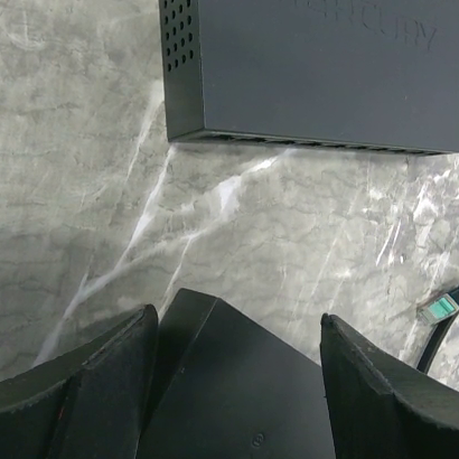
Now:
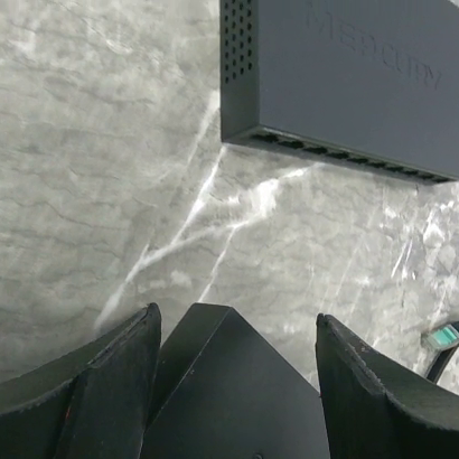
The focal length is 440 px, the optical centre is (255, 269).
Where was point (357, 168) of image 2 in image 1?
[336, 150]
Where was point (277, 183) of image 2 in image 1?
[239, 180]
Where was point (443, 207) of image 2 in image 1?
[438, 178]
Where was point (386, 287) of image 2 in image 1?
[370, 276]
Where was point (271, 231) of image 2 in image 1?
[234, 235]
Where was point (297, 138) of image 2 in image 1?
[255, 136]
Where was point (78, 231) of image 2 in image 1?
[0, 271]
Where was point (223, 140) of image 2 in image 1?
[170, 140]
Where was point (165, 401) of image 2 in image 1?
moved
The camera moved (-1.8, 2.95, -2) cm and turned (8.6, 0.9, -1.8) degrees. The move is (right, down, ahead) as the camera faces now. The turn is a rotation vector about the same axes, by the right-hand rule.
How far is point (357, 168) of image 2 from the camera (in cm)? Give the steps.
Same point in image 1: (336, 150)
Lens distortion: small
With the camera's turn undone = (336, 150) rotated by (-8.6, -0.9, 1.8) degrees = (329, 221)
Shift in y = 221 - 168 = 53 px
Pixels from centre = 221 - 269 = -48 px
Depth = (focal length * move down - pixels from centre * move ahead) / shift = (440 * 2.95 - (-48) * (-2)) / 53 = (1298 - 96) / 53 = 1202 / 53 = 22.7 cm
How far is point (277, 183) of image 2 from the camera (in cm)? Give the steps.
Same point in image 1: (239, 180)
Lens distortion: small
With the camera's turn undone = (239, 180) rotated by (-8.6, -0.9, 1.8) degrees = (234, 247)
Shift in y = 247 - 183 = 64 px
Pixels from centre = 247 - 269 = -22 px
Depth = (focal length * move down - pixels from centre * move ahead) / shift = (440 * 2.95 - (-22) * (-2)) / 64 = (1298 - 44) / 64 = 1254 / 64 = 19.6 cm
